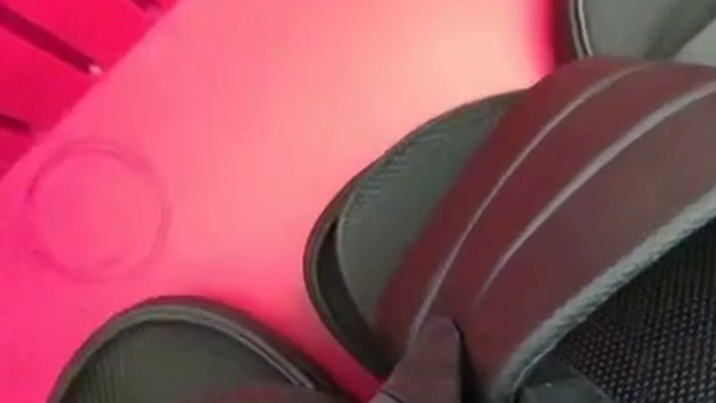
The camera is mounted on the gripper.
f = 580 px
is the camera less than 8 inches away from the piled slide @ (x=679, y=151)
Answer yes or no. Yes
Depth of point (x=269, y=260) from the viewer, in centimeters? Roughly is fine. 23 centimeters
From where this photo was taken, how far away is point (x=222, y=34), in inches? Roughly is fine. 9 inches
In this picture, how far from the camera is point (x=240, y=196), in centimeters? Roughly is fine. 23 centimeters
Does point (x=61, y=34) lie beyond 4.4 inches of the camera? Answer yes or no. Yes
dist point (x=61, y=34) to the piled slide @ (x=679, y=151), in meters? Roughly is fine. 0.20 meters
